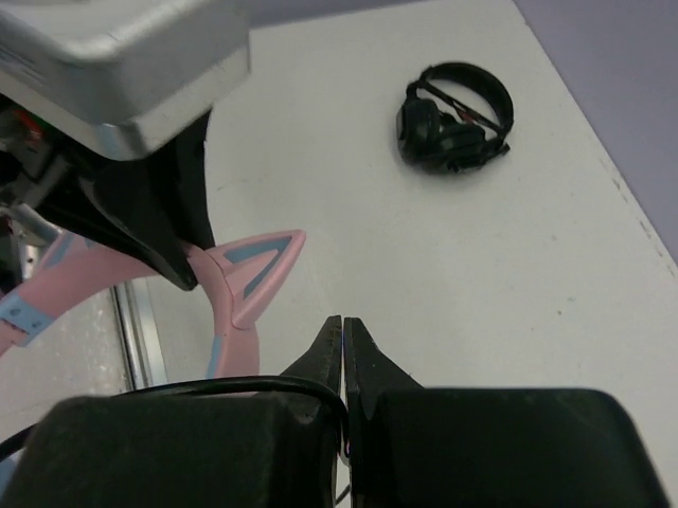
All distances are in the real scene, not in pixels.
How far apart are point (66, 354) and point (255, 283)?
406 mm

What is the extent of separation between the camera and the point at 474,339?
524mm

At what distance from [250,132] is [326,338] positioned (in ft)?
1.735

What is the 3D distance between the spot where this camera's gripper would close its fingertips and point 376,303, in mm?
382

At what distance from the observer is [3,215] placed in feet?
1.608

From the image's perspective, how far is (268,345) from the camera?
49.5 centimetres

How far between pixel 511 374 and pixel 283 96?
49.6 centimetres

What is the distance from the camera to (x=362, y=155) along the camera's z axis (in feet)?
1.962

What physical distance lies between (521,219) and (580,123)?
216 mm

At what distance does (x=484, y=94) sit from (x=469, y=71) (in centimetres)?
4.3

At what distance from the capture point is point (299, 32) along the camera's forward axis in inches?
26.08

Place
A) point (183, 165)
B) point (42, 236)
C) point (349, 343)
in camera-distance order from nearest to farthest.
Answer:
1. point (349, 343)
2. point (183, 165)
3. point (42, 236)

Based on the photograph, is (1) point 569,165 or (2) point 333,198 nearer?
(2) point 333,198

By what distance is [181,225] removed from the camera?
7.52 inches

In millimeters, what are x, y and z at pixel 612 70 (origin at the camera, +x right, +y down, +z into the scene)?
(396, -275, 607)

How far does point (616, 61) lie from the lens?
59.8cm

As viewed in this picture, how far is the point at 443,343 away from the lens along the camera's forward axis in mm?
518

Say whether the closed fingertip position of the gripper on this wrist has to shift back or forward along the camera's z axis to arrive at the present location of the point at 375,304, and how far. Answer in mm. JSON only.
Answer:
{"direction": "forward", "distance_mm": 378}

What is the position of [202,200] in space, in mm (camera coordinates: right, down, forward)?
(-64, -26, 189)

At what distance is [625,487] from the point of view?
2.9 cm

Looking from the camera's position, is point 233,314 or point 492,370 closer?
point 233,314

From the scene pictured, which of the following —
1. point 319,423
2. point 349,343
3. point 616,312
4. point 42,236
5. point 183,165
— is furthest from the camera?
point 616,312

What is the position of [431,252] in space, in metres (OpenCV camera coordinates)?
(0.117, -0.006, 0.558)

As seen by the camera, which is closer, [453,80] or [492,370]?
[492,370]

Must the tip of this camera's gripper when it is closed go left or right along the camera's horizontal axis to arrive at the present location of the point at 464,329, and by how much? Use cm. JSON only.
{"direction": "right", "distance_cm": 15.4}

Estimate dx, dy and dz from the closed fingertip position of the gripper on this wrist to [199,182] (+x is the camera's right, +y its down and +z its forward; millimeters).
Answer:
(-61, -56, 32)

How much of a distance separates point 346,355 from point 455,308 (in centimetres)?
45.7
